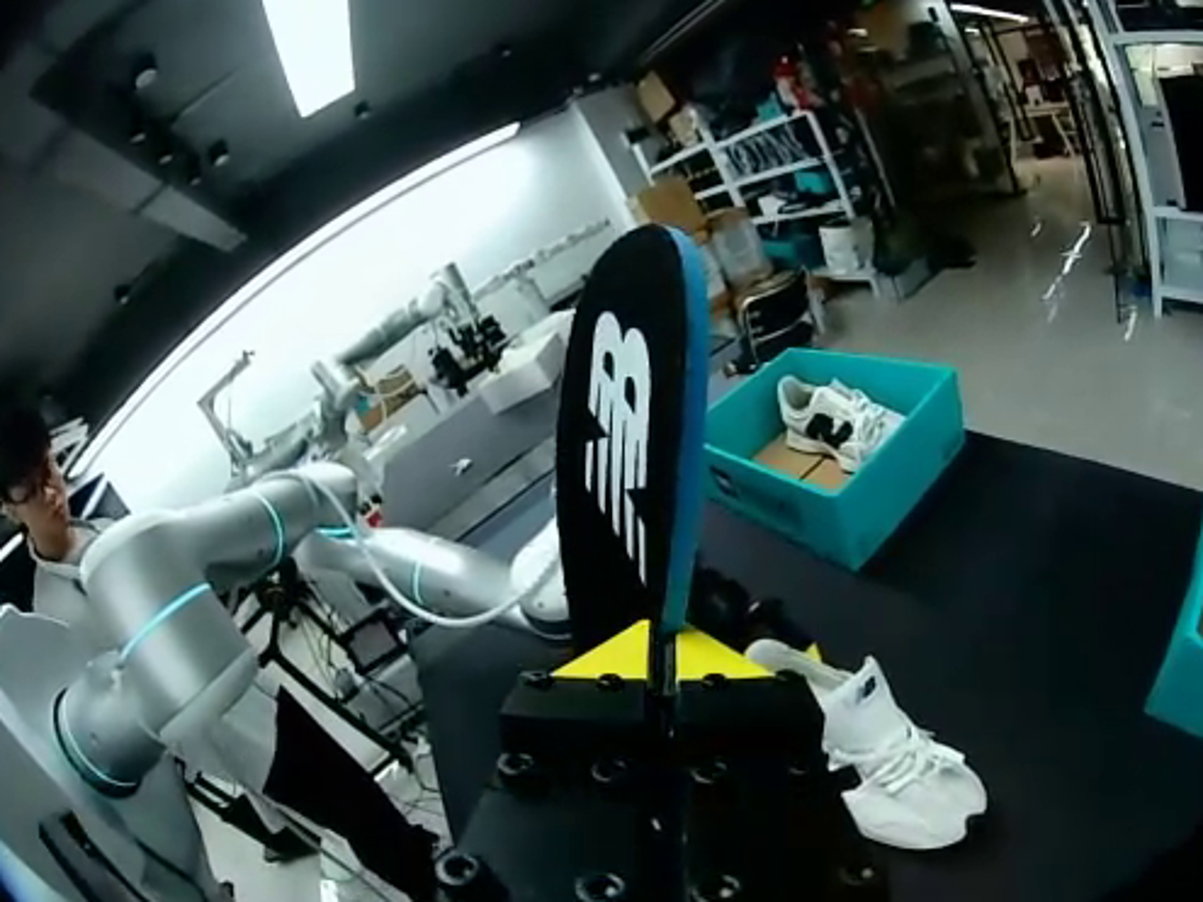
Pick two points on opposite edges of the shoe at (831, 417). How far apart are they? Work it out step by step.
Physical size ≈ 11.9 cm
Edges: (817, 451), (846, 387)
Size in pixels = sqrt((846 - 817)^2 + (451 - 387)^2) = 70 px
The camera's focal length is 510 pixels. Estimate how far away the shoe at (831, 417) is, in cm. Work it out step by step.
Depth = focal length * physical size / size in pixels = 510 * 11.9 / 70 = 86.7 cm
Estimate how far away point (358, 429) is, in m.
3.739
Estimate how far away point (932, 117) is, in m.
3.953
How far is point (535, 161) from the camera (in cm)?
430.0
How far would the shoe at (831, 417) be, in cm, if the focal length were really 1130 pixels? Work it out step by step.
Depth = focal length * physical size / size in pixels = 1130 * 11.9 / 70 = 192.1 cm
